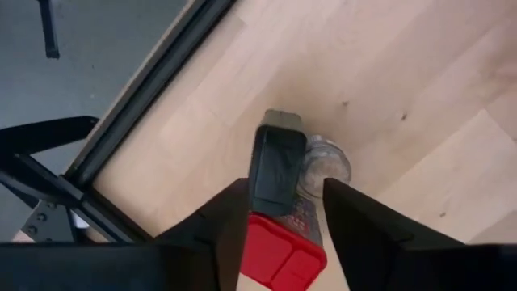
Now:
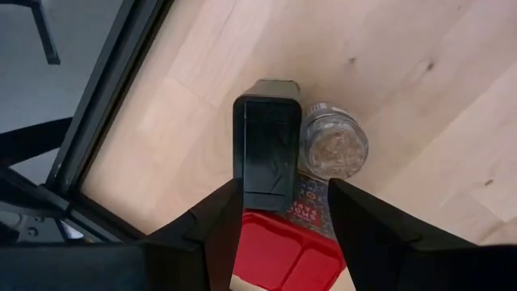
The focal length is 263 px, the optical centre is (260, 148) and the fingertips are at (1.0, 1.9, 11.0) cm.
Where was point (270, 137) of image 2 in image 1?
[280, 158]
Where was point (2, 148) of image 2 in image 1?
[23, 136]
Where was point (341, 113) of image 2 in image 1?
[333, 145]
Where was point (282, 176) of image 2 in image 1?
[284, 189]
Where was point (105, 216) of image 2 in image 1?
[112, 210]
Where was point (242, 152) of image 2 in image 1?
[258, 167]
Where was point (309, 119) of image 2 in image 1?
[308, 147]
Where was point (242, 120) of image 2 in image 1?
[261, 143]
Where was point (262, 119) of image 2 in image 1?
[277, 144]
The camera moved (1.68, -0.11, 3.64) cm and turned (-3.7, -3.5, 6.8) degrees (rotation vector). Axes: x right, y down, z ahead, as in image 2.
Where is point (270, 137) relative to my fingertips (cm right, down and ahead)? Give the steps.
Same point in image 1: (280, 158)
Lens distortion: small
Corrected for the turn = (280, 158) rotated by (3.7, 3.5, -6.8) degrees = (296, 138)
Shift in x = 296 - 270 = 26 px
Pixels from centre = 296 - 260 = 36 px
Depth = (focal length * move right - pixels from centre * move ahead) / shift = (263 * 1.68 - 36 * 3.64) / 26 = (441.84 - 131.04) / 26 = 310.8 / 26 = 12.0 cm
Right of the camera = (x - centre x) * depth / focal length = (270 - 260) * 12.0 / 263 = 0.5 cm
Down from the camera = (y - centre y) * depth / focal length = (137 - 148) * 12.0 / 263 = -0.5 cm
Offset = (right, down, depth) - fingertips = (0.5, -0.5, 12.0) - (1.0, 1.9, 11.0) = (-0.5, -2.4, 1.0) cm
Between the fingers? no
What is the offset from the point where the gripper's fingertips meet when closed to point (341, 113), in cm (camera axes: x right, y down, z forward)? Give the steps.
Same point in image 1: (333, 145)
Lens distortion: small
Corrected for the turn = (333, 145) rotated by (3.7, 3.5, -6.8) degrees = (349, 118)
Shift in x = 349 - 341 = 8 px, too small to triangulate
Depth by eye ≈ 15.1 cm
Right of the camera = (x - centre x) * depth / focal length = (341 - 260) * 15.1 / 263 = 4.7 cm
Down from the camera = (y - centre y) * depth / focal length = (113 - 148) * 15.1 / 263 = -2.0 cm
Offset = (right, down, depth) - fingertips = (4.7, -2.0, 15.1) - (1.0, 1.9, 11.0) = (3.7, -3.9, 4.1) cm
Between the fingers? no
